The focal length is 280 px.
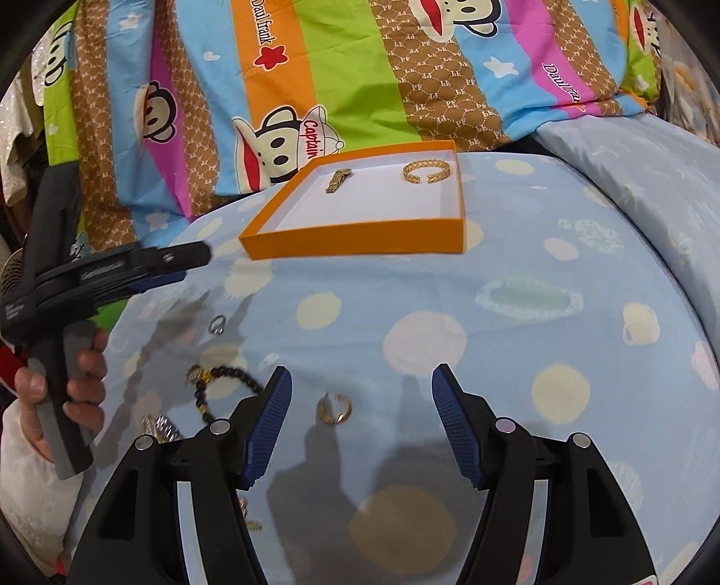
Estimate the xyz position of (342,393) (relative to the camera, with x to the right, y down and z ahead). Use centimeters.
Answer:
(-1.1, 5.2, 15.3)

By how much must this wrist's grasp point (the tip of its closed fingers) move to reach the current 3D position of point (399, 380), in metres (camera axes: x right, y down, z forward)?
(0.020, 0.006, 0.020)

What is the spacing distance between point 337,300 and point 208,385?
120 millimetres

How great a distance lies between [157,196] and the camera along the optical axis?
1.610 feet

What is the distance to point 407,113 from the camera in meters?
0.393

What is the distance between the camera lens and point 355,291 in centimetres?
20.4

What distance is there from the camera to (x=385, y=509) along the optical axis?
104 millimetres

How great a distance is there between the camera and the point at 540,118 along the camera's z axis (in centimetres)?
29.5

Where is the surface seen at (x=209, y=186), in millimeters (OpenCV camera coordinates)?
(-315, -242, 481)

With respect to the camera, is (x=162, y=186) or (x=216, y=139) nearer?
(x=216, y=139)

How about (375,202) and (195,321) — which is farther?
(375,202)

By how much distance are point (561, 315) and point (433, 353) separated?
0.088 meters

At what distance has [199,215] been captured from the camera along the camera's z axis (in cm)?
53.2

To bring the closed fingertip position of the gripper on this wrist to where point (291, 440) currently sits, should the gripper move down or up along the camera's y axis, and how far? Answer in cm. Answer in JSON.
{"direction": "down", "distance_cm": 4.1}

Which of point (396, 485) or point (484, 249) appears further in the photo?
point (484, 249)

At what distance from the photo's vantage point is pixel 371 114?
40.8 cm

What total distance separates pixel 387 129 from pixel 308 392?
443 millimetres

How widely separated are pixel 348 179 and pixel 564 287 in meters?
0.295

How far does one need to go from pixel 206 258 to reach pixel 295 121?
0.389m

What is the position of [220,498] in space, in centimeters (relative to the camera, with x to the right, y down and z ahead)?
(-3.3, 4.5, 4.6)

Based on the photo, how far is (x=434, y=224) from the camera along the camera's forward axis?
0.618 ft

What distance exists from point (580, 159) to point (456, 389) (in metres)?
0.338

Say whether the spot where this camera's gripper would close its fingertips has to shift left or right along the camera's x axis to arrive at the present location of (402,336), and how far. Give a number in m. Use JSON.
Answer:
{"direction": "right", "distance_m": 0.024}

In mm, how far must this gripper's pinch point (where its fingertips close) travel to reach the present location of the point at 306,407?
47

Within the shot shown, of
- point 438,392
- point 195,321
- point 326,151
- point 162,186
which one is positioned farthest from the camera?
point 162,186

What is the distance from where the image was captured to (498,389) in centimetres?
12.9

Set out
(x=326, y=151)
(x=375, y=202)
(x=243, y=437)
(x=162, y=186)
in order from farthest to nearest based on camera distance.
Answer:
(x=162, y=186) → (x=326, y=151) → (x=375, y=202) → (x=243, y=437)
